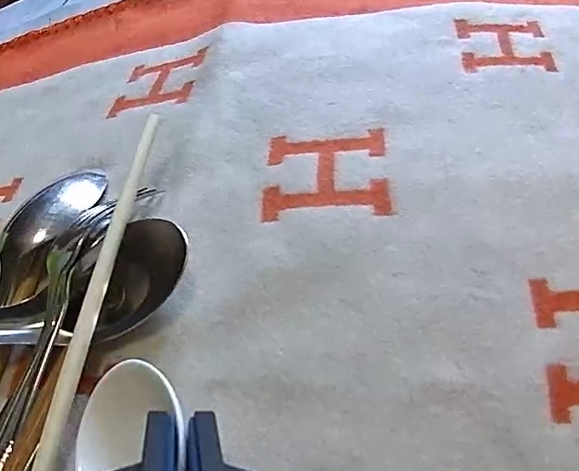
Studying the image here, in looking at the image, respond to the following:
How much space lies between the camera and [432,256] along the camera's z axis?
0.158m

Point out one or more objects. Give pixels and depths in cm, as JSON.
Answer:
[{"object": "white ceramic spoon", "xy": [122, 420], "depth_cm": 13.2}]

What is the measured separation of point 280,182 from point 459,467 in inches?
4.53

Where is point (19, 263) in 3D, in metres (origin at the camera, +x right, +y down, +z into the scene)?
(-0.104, 0.010, 0.183)

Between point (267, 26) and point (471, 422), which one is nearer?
point (471, 422)

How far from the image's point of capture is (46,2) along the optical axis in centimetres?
41.9

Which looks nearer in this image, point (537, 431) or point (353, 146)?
point (537, 431)

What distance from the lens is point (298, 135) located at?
0.671 ft

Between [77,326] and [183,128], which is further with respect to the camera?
[183,128]

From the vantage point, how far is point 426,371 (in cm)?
13.5

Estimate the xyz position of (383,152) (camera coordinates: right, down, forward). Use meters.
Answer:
(0.035, -0.031, 0.190)

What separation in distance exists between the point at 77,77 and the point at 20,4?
0.263m

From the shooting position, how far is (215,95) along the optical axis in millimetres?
235

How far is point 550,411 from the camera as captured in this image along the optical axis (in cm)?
12.0

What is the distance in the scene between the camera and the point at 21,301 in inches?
6.51

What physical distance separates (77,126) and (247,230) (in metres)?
0.129

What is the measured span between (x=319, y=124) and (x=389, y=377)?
0.109 metres

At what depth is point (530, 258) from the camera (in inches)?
5.91
